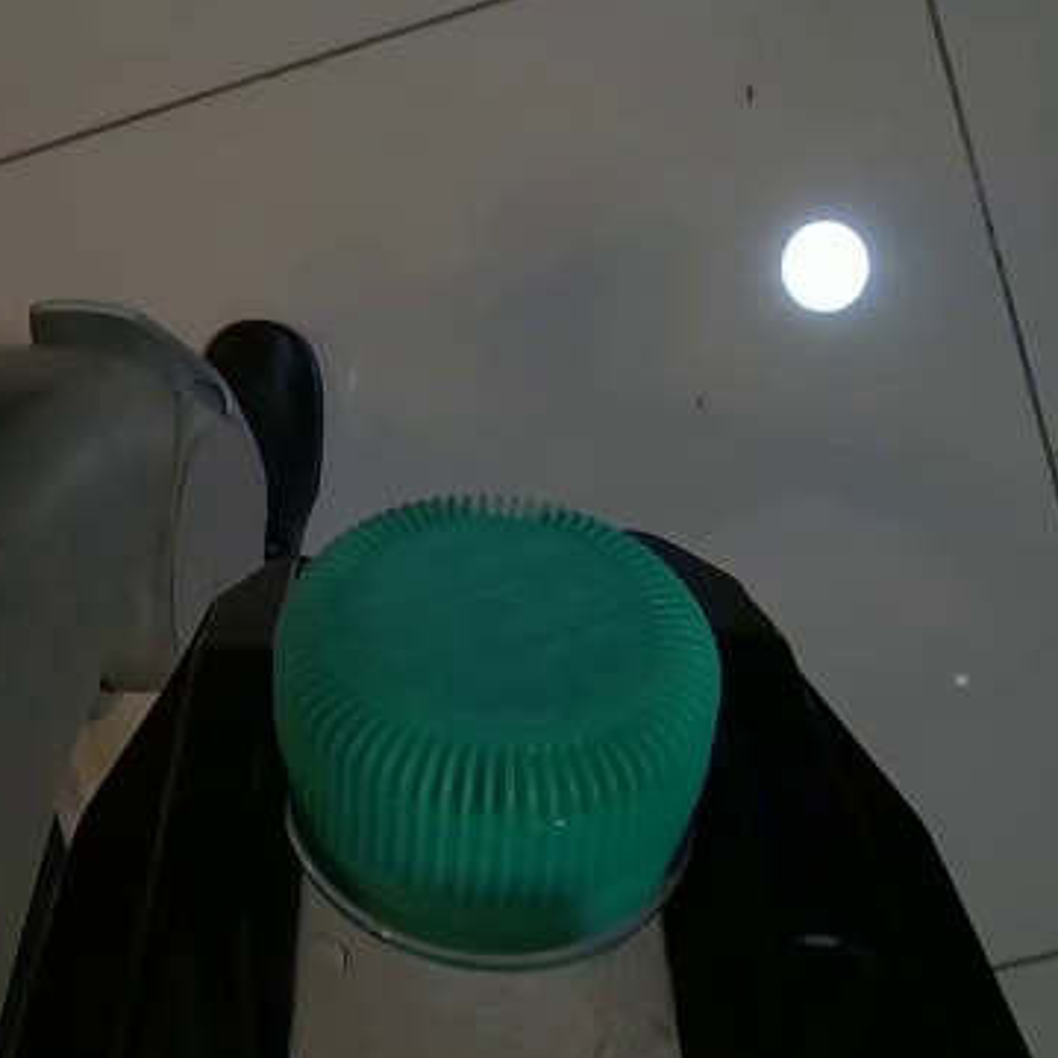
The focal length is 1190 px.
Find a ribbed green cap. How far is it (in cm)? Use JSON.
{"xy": [492, 668], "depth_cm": 7.0}
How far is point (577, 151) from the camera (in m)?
0.618
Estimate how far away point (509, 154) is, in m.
0.620
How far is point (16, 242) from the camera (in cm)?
64.7
